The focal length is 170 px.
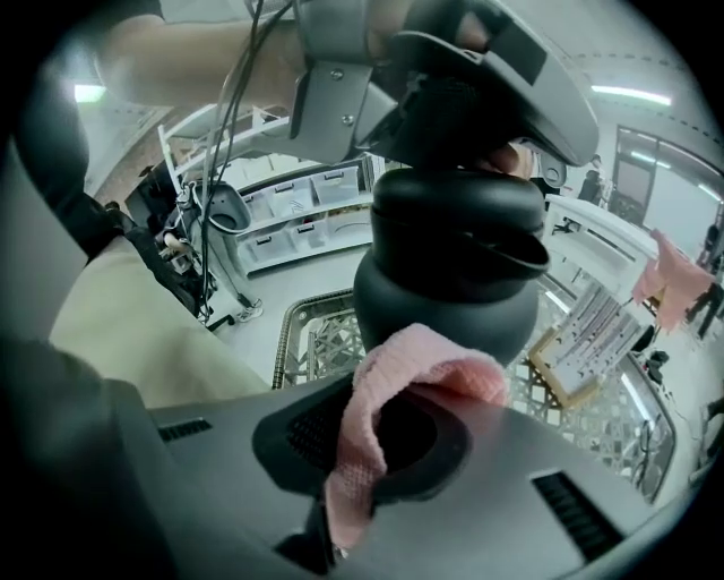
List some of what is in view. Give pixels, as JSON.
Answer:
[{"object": "pink cloth", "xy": [375, 395]}, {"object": "dark grey kettle", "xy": [453, 244]}]

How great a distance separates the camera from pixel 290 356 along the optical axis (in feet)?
0.855

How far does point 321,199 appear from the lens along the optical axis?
4.627 feet

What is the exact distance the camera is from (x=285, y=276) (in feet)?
5.452

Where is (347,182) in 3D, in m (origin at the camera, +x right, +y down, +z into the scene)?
(-0.168, -0.958, 1.363)

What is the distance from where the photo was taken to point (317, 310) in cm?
33.9

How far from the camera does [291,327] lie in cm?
29.8

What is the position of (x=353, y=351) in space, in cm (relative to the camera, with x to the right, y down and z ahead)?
(-2.1, 9.8, 26.1)

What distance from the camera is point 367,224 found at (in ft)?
6.799

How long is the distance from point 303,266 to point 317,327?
1.595m

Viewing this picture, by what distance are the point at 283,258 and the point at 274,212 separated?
1.631ft

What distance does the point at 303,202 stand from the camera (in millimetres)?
1361

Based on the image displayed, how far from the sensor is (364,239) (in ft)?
5.979

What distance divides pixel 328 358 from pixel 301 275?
152.8 centimetres
